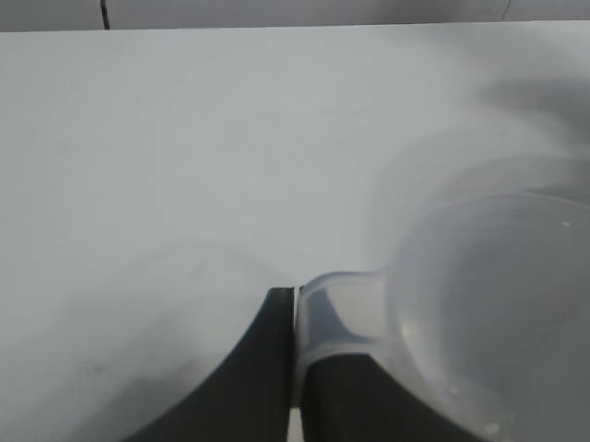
> nearer the camera? point (x=389, y=97) or point (x=34, y=213)
Point (x=34, y=213)
> From the camera's viewpoint, is point (x=409, y=358) closer in than point (x=479, y=232)? Reply YES or NO.
YES
> does the camera sit more than 40 centimetres from point (x=188, y=308)
Reply YES or NO.
NO
> Point (x=91, y=308) vs point (x=572, y=226), which is nearer the lens?
Point (x=91, y=308)
